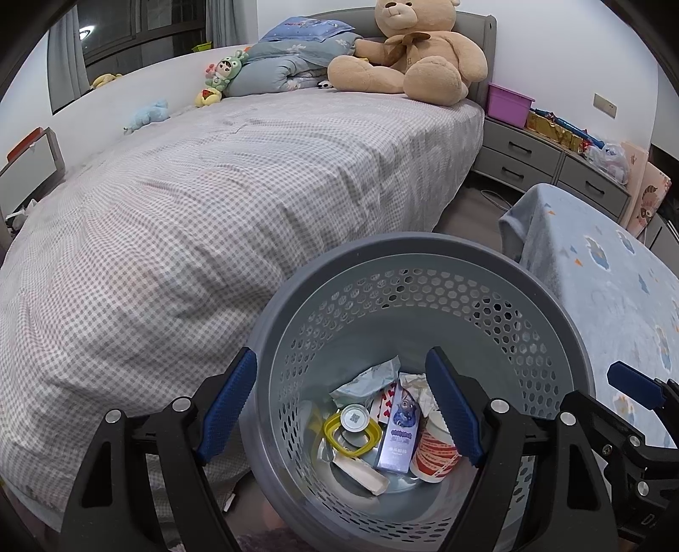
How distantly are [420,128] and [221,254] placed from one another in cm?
46.2

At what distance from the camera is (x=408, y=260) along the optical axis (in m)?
0.237

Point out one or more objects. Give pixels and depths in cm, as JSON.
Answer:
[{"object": "checked bed", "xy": [212, 212], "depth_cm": 20.3}]

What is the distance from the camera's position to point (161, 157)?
327 millimetres

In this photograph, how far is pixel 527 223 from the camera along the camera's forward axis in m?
0.469

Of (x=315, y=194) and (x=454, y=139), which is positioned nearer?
(x=315, y=194)

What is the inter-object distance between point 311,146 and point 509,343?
1.060 feet

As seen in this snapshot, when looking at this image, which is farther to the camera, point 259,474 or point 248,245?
point 248,245

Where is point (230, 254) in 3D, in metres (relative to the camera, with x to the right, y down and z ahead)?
(-0.092, -0.030, 0.203)

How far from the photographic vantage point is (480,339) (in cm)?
26.0

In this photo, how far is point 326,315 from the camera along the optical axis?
9.25 inches

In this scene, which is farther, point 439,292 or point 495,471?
point 439,292

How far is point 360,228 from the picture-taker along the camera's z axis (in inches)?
13.67

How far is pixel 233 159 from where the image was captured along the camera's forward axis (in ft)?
0.874

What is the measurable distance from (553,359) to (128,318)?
346 mm

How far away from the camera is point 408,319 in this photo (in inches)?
11.53

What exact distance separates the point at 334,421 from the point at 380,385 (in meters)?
0.080

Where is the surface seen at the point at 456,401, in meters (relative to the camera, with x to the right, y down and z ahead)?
(0.040, 0.038, 0.077)
